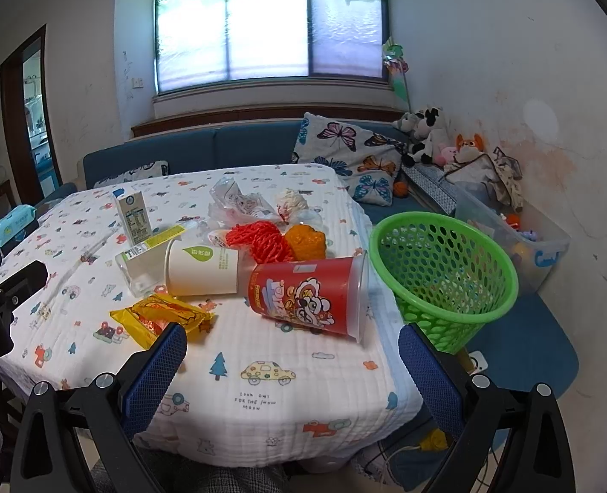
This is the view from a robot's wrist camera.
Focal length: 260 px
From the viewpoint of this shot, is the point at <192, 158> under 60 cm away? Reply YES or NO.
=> NO
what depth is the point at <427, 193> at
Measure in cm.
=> Around 116.8 cm.
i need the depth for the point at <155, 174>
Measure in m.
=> Somewhere near 1.329 m.
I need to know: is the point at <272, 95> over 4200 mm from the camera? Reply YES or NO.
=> NO
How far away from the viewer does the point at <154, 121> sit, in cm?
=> About 156.8 cm from the camera.
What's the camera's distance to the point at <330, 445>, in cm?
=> It's about 21.2 cm away.
